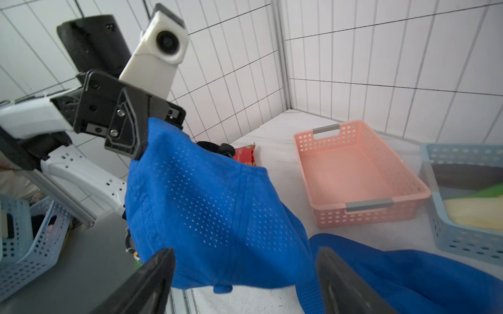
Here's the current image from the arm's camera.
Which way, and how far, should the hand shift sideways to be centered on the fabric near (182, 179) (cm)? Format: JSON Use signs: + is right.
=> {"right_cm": -4.9}
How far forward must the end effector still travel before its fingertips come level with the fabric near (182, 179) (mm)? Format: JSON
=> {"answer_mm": 53}
